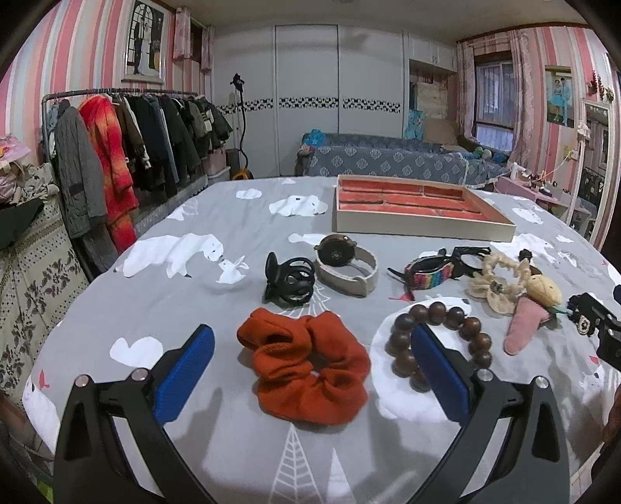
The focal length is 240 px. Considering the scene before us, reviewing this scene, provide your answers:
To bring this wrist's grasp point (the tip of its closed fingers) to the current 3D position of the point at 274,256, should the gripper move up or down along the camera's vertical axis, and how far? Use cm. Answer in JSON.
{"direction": "up", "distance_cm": 3.3}

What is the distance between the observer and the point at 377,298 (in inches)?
9.23

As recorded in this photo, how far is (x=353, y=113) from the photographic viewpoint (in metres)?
3.141

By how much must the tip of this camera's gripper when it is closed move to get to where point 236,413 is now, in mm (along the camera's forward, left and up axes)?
(0, 51, -74)

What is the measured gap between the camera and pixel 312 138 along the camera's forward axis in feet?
8.850

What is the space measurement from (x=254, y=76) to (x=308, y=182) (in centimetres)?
343.1

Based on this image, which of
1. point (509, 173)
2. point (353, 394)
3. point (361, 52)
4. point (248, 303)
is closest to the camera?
point (353, 394)

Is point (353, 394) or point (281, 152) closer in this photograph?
point (353, 394)

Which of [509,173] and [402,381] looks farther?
[509,173]

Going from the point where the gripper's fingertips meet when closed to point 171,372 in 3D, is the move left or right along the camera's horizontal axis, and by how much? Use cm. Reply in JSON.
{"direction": "left", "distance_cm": 4.9}

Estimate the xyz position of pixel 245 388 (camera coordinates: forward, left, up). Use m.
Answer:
(0.149, 0.047, -0.097)

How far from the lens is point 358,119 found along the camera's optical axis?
3.188m

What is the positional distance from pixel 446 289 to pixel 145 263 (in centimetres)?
39.2

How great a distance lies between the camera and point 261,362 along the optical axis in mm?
131

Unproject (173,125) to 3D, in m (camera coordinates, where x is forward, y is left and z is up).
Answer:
(1.408, 1.053, 0.990)

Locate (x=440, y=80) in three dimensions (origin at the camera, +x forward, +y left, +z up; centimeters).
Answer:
(282.6, -222.4, 299.7)

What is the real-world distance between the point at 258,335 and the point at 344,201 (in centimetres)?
38.9

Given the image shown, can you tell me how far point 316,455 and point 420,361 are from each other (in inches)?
3.48

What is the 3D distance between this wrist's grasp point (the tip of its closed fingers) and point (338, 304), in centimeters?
10.3

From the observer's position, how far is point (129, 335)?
0.177 m

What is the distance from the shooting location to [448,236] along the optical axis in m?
0.340

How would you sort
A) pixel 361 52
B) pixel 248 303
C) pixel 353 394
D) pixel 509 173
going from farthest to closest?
pixel 361 52 → pixel 509 173 → pixel 248 303 → pixel 353 394

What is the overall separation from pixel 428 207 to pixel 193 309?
1.506 ft

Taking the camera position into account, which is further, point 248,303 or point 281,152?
point 281,152

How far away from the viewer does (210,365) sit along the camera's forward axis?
0.164 meters

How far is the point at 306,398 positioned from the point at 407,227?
293mm

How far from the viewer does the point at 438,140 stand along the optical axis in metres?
3.189
